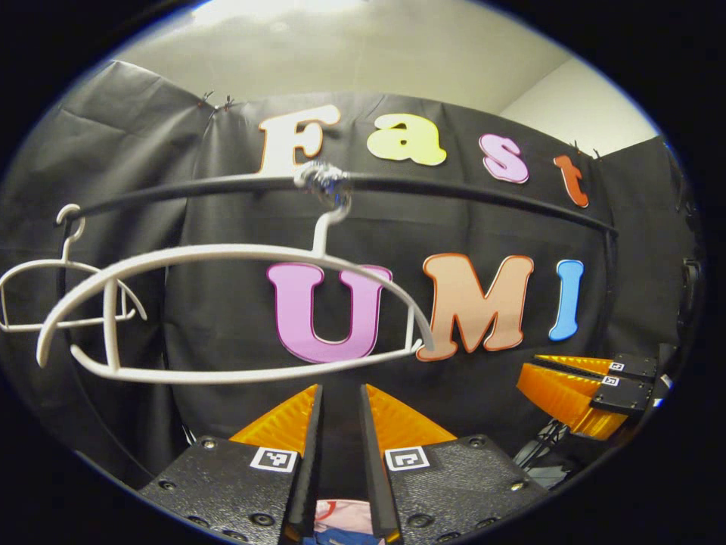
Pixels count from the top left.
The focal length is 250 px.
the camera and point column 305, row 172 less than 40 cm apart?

yes

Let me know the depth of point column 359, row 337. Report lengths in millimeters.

approx. 566 mm

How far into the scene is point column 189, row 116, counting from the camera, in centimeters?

approx. 52.9 cm

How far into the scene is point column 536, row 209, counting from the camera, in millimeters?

approx. 206 mm

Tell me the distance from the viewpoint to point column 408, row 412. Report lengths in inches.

approx. 4.4 in

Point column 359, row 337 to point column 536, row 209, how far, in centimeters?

approx. 48.5 cm

